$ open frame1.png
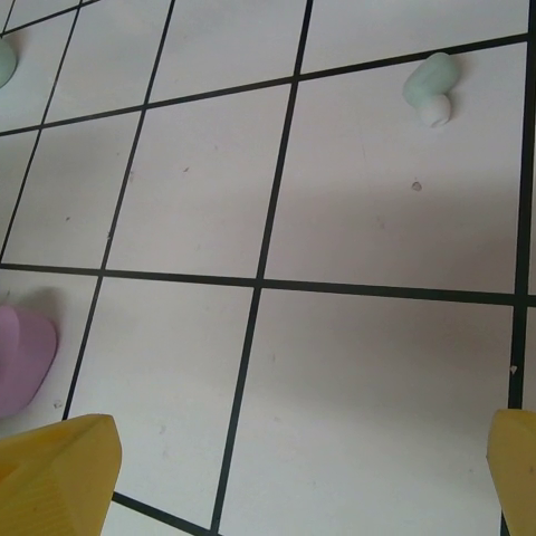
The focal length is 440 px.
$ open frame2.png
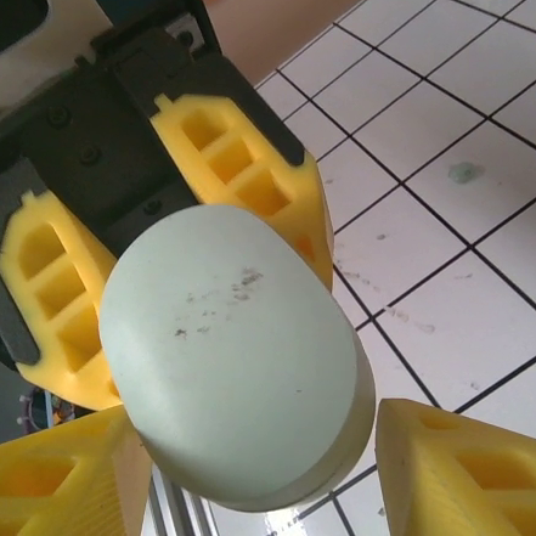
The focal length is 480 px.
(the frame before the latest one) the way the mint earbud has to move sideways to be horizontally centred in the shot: left.
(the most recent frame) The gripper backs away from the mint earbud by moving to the left.
